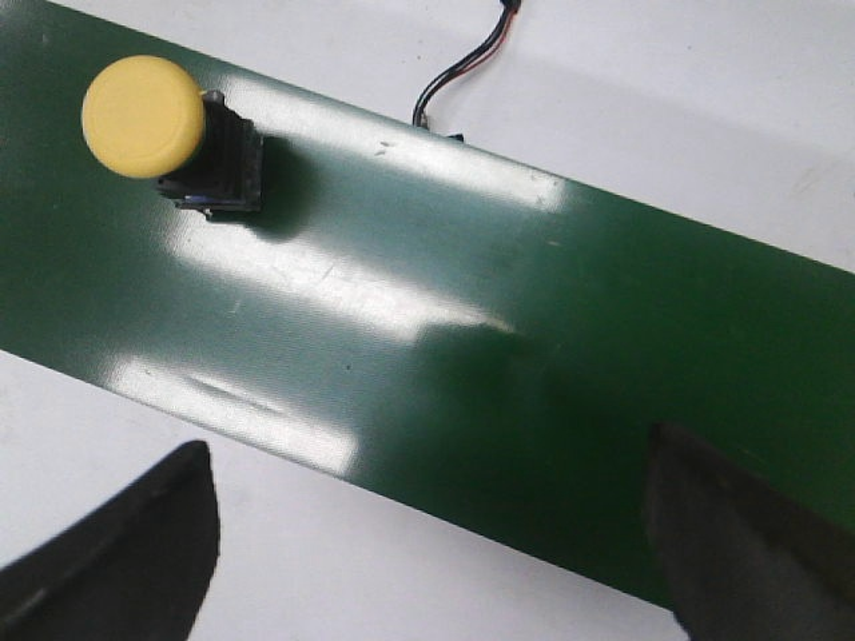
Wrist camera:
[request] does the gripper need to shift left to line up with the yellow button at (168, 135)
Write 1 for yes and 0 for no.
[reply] 1
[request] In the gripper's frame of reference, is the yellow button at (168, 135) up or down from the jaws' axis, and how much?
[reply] up 49 millimetres
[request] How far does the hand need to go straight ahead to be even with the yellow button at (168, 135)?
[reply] 110 millimetres
